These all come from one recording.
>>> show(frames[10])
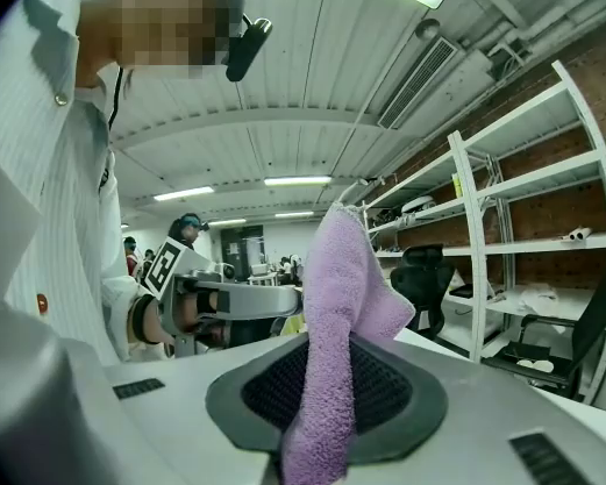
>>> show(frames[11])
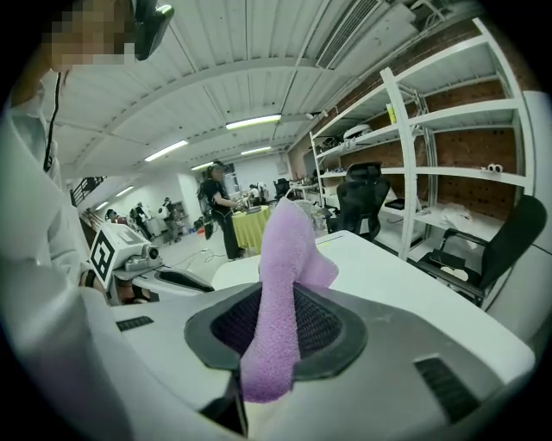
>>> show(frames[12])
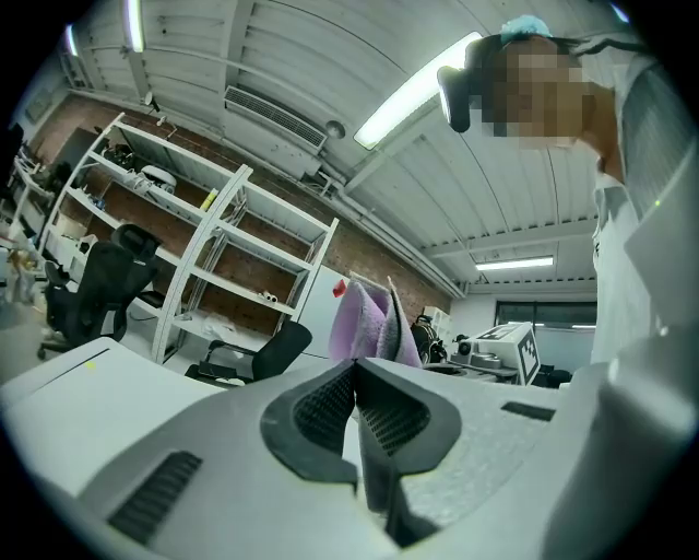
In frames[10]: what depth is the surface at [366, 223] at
3.18m
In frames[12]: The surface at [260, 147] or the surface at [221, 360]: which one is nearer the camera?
The surface at [221, 360]
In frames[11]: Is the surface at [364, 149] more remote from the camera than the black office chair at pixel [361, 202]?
Yes
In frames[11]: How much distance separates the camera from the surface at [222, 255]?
2.50m
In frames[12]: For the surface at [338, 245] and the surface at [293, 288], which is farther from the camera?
The surface at [338, 245]
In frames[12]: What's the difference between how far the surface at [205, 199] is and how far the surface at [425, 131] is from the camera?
0.26m
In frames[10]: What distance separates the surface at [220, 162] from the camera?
3.17m
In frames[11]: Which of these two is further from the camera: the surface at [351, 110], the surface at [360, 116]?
The surface at [360, 116]
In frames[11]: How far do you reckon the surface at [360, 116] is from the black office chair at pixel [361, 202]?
1.70m
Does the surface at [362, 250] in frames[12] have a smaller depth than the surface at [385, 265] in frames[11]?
No
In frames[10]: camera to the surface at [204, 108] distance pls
1.83m
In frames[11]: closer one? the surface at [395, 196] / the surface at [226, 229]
The surface at [395, 196]
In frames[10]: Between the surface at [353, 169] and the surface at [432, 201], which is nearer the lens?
The surface at [432, 201]
